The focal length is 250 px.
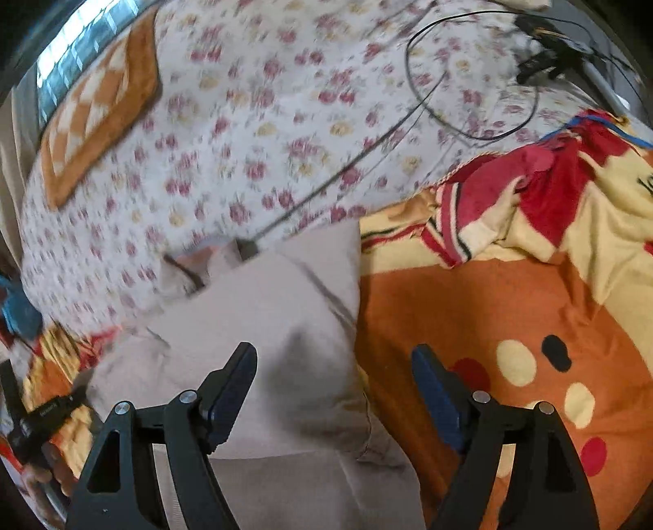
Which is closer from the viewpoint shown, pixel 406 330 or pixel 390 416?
pixel 390 416

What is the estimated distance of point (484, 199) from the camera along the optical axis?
213 millimetres

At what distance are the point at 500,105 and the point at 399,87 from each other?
0.160 meters

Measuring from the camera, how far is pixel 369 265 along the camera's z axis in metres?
0.264

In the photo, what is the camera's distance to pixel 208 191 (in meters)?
0.300

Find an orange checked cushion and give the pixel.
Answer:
[94, 114]

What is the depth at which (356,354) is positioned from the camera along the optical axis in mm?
191

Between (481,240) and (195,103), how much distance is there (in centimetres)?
42.1

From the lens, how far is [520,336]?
0.483 feet

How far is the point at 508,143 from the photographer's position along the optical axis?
0.224 meters

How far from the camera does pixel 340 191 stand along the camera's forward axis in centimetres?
30.1

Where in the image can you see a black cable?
(484, 138)

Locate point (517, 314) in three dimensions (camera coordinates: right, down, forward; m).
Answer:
(0.150, 0.029, 0.160)

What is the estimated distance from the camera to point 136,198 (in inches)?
12.21

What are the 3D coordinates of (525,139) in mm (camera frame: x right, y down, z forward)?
(241, -174, 205)

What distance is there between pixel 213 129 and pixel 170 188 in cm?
10.9

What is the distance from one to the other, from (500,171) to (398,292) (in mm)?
172

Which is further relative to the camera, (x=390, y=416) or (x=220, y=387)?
(x=390, y=416)

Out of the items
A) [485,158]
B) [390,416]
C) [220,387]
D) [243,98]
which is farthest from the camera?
[243,98]

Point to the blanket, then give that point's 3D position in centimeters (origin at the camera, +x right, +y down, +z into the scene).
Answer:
[490, 306], at (13.1, 2.3, 17.6)
